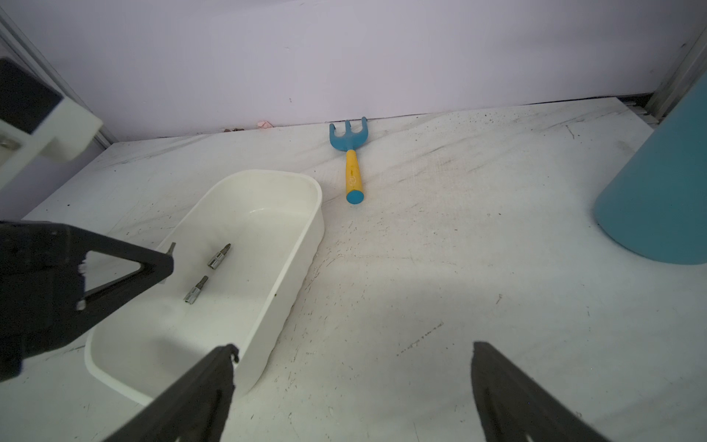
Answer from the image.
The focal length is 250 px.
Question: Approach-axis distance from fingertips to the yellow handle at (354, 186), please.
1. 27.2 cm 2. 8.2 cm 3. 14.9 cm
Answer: 1

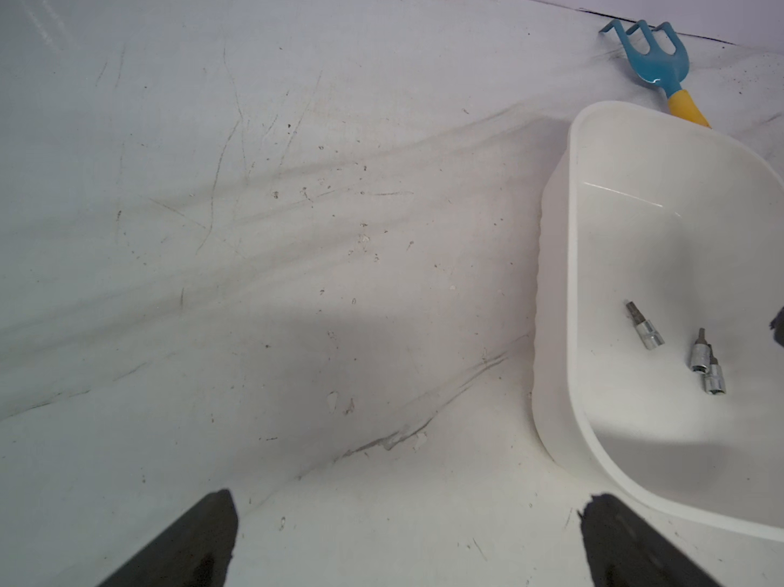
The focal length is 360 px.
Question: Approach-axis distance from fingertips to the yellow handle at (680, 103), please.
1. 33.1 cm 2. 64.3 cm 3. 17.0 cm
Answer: 1

